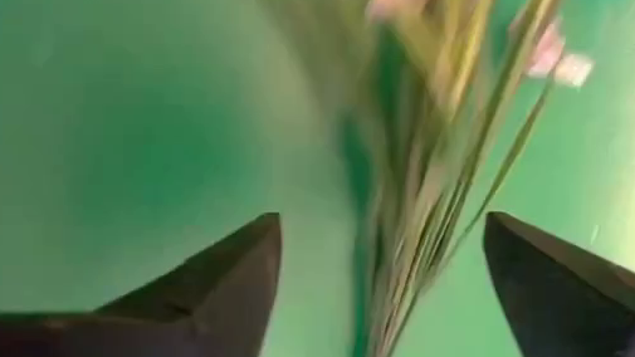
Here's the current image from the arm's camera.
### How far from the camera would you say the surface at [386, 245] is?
about 15.3 cm

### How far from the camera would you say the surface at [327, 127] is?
about 14.2 cm

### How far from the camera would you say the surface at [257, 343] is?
about 8.7 cm

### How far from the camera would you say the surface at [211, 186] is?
about 13.2 cm

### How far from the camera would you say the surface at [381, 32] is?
about 13.9 cm

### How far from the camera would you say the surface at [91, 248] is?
about 12.6 cm

